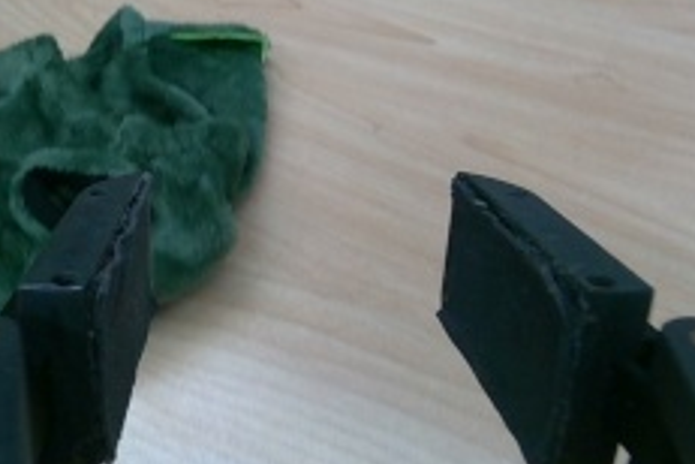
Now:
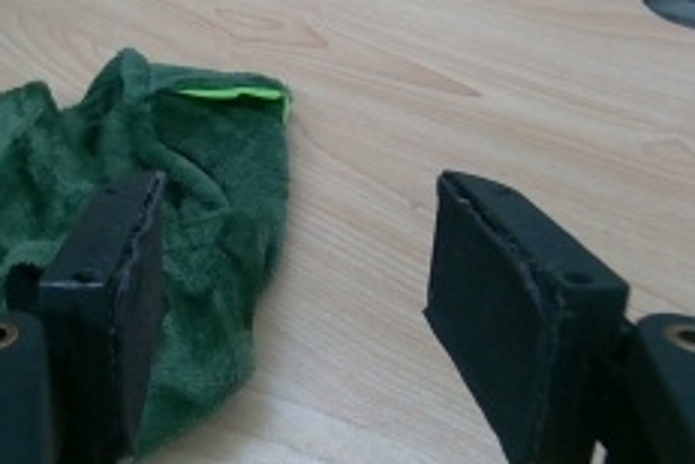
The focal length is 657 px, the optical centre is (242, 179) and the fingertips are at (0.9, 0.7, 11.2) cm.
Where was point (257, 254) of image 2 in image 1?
[238, 155]
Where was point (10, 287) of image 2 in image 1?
[25, 188]
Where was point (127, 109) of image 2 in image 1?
[126, 55]
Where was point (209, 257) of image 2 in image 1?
[196, 156]
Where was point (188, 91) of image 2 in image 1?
[179, 36]
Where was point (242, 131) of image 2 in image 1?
[226, 65]
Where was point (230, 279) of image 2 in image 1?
[215, 166]
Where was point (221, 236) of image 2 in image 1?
[207, 139]
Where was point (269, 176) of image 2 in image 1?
[249, 101]
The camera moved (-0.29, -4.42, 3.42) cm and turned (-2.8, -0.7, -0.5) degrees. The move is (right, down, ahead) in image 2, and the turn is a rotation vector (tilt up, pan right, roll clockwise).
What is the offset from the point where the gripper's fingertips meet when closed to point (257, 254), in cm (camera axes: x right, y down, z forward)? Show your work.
In image 1: (238, 155)
Lens distortion: small
Without the rotation = (238, 155) rotated by (2.8, 0.7, 0.5) degrees = (246, 123)
Parallax in y = 123 - 254 = -131 px
Pixels from centre = 123 - 179 = -56 px
Depth = (focal length · move down - pixels from centre · move ahead) / parallax = (657 · (-4.42) - (-56) · 3.42) / (-131) = (-2903.94 - (-191.52)) / (-131) = -2712.42 / (-131) = 20.7 cm
Right of the camera = (x - centre x) · depth / focal length = (257 - 242) · 20.7 / 657 = 0.5 cm
Down from the camera = (y - centre y) · depth / focal length = (254 - 179) · 20.7 / 657 = 2.4 cm
Offset = (right, down, depth) - fingertips = (0.5, 2.4, 20.7) - (0.9, 0.7, 11.2) = (-0.4, 1.7, 9.5) cm
Would closing now pinch that exact spot? no
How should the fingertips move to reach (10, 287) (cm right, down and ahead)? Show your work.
In image 1: (25, 188)
Lens distortion: small
Without the rotation = (25, 188) rotated by (2.8, 0.7, 0.5) degrees = (34, 154)
Parallax in y = 154 - 287 = -133 px
Pixels from centre = 154 - 179 = -25 px
Depth = (focal length · move down - pixels from centre · move ahead) / parallax = (657 · (-4.42) - (-25) · 3.42) / (-133) = (-2903.94 - (-85.5)) / (-133) = -2818.44 / (-133) = 21.2 cm
Right of the camera = (x - centre x) · depth / focal length = (10 - 242) · 21.2 / 657 = -7.5 cm
Down from the camera = (y - centre y) · depth / focal length = (287 - 179) · 21.2 / 657 = 3.5 cm
Offset = (right, down, depth) - fingertips = (-7.5, 3.5, 21.2) - (0.9, 0.7, 11.2) = (-8.4, 2.8, 10.0) cm
Would closing now pinch that exact spot? no
